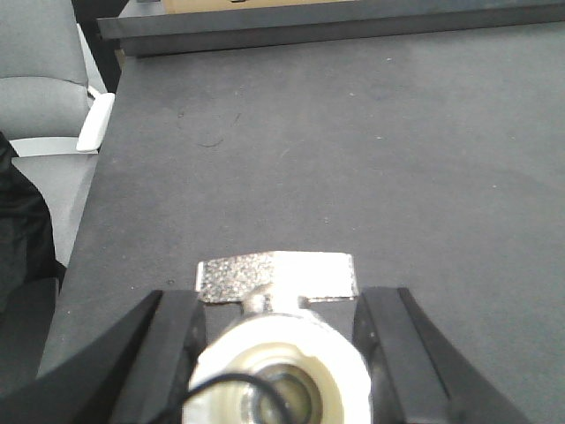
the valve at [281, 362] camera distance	100 mm
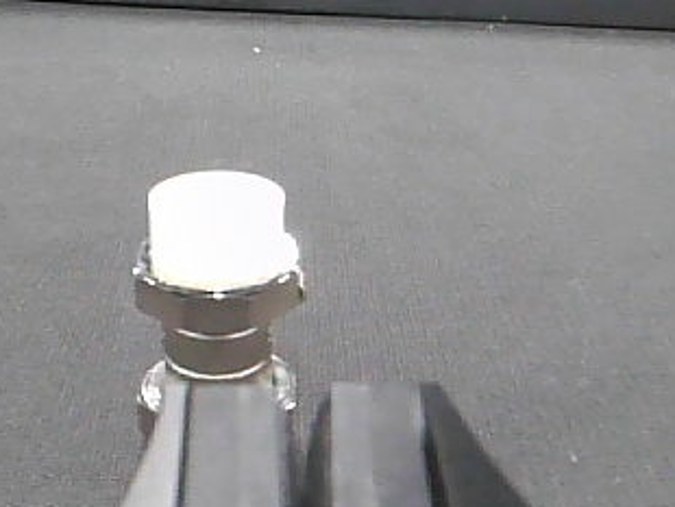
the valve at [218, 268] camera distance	248 mm
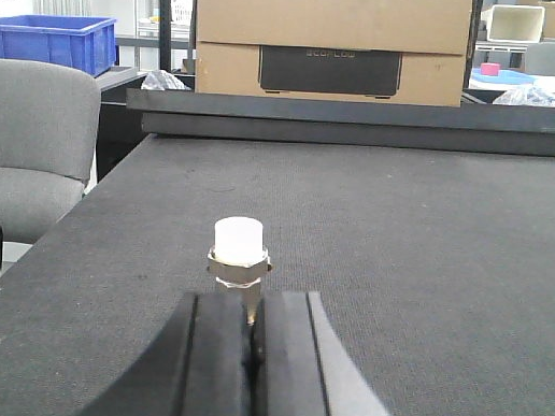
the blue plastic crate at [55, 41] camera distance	1249 mm
